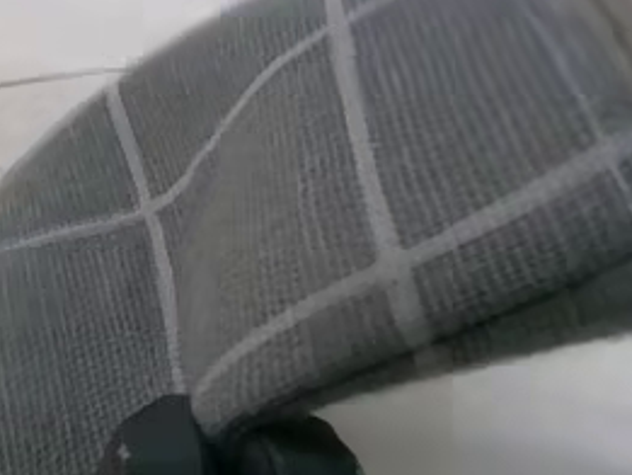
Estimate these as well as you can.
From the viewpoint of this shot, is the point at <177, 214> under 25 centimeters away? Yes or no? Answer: Yes
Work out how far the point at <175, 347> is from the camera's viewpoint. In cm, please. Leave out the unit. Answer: 10.7
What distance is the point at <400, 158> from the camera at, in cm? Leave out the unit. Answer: 9.0
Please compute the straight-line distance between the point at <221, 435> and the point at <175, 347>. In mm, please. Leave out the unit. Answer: 27
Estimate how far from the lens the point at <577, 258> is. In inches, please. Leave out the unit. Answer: 3.0
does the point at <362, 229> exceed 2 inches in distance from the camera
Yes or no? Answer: Yes
